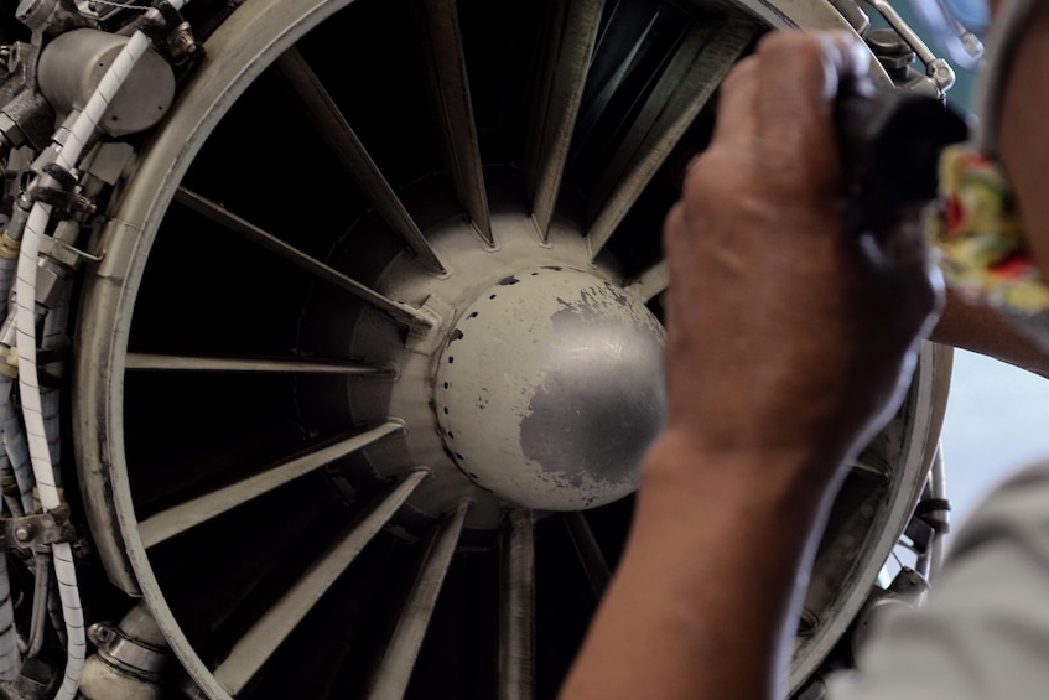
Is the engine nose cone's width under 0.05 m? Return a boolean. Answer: False
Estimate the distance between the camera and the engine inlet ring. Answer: Estimated at 1.86 m.
